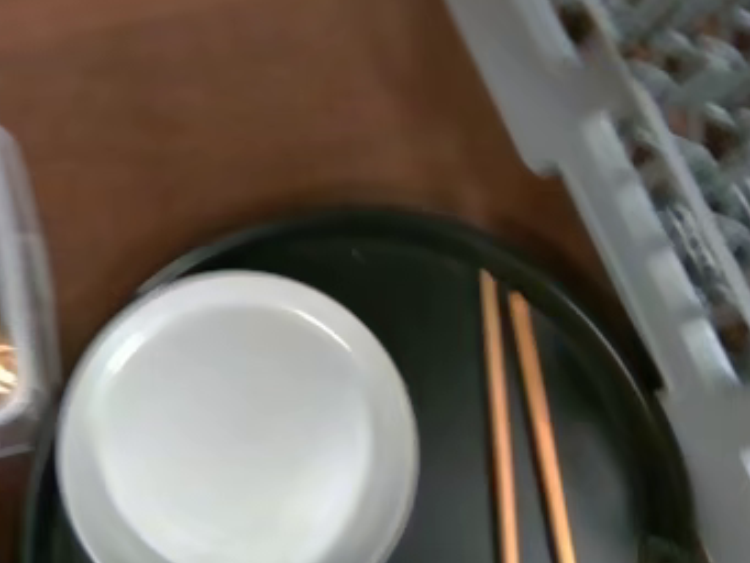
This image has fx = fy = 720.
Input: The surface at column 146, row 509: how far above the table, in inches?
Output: 0.0 inches
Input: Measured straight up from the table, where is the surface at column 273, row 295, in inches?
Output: 0.7 inches
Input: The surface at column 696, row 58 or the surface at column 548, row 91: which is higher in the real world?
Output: The surface at column 548, row 91
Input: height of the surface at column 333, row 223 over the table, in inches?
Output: 0.7 inches
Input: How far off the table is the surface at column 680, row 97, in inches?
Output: 0.6 inches
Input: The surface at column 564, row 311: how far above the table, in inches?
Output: 0.6 inches
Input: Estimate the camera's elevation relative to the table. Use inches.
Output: 15.9 inches
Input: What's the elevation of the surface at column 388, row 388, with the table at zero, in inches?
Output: 0.7 inches
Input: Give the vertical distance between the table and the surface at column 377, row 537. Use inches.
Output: 0.7 inches
